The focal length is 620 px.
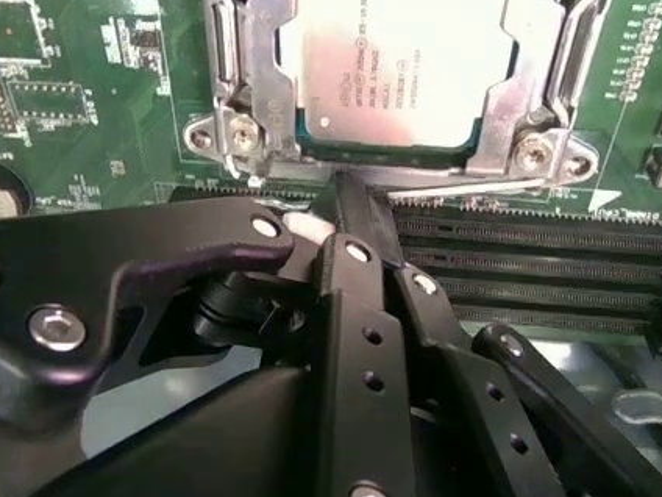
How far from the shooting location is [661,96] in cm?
14.2

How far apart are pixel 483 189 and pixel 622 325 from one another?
65 millimetres

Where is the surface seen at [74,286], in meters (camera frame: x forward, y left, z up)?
(0.077, 0.033, -0.005)

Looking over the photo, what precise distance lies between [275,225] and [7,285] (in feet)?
0.170

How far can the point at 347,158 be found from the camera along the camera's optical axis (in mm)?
155

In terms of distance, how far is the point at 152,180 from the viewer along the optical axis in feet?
0.564

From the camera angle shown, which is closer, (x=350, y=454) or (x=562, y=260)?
(x=350, y=454)

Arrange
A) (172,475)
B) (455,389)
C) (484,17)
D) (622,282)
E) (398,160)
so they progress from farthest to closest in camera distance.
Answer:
(622,282), (398,160), (484,17), (455,389), (172,475)

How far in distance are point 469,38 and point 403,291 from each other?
5.6cm

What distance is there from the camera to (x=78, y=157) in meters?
0.169

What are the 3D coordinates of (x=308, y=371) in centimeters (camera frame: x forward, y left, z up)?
(8.8, 0.3, -1.7)

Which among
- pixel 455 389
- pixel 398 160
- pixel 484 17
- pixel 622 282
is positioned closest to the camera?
pixel 455 389

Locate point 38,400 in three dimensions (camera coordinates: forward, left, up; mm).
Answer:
(66, 32, -17)

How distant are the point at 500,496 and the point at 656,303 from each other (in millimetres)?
123

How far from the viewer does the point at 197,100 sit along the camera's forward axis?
15.5 centimetres

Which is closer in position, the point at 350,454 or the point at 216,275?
the point at 350,454

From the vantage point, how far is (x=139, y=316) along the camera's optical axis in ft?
0.304

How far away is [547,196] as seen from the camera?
6.39 inches

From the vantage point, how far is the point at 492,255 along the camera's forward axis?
175 millimetres

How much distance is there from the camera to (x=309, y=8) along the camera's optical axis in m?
0.130

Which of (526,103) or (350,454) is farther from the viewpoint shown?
(526,103)

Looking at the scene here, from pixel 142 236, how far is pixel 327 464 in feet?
0.150

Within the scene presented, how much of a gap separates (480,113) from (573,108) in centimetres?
2.1
